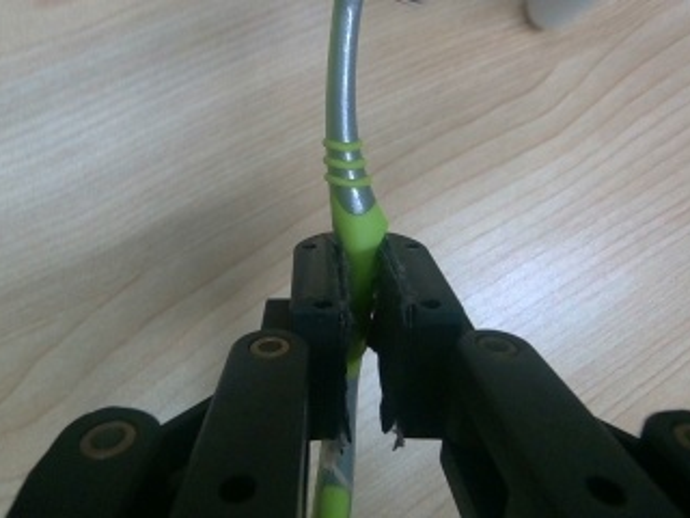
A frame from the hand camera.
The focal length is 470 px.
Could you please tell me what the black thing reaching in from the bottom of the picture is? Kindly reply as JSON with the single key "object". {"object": "robot gripper"}
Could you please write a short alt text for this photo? A black gripper holds a slim silver and green object upright in view over a pale wood-grain surface.
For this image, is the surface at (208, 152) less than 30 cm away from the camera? Yes
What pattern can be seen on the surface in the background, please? It has a pale wood-grain pattern of fine, slanting streaks.
